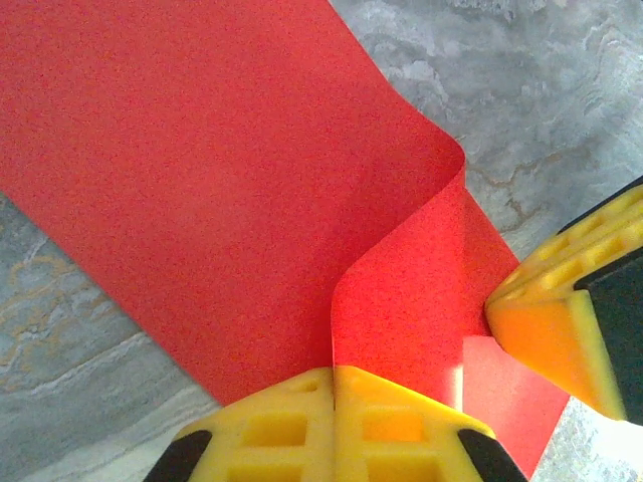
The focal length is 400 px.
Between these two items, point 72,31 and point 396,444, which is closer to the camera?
point 396,444

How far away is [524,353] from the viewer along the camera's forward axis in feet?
0.377

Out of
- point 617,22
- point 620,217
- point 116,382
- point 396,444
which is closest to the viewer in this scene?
point 396,444

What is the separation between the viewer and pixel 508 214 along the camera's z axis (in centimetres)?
13.9

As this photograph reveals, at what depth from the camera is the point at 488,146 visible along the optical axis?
0.139 metres

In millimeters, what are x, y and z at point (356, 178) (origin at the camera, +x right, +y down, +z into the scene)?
(9, -18, 113)

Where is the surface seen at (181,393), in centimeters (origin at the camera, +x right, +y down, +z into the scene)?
(-3.3, 3.4, 8.8)

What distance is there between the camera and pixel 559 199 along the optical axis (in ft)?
0.497

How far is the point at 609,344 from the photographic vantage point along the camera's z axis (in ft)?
0.298

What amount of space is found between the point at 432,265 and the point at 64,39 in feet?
0.358

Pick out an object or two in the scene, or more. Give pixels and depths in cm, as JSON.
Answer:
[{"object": "sheet", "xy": [232, 181], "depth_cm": 9.8}]

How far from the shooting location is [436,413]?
68 mm

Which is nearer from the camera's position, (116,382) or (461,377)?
(116,382)

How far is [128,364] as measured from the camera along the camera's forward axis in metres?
0.084

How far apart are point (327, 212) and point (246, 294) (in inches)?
1.22

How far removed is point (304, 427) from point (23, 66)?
93mm

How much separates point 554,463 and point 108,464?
0.138 m

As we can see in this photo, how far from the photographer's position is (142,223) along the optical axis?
8.9 cm
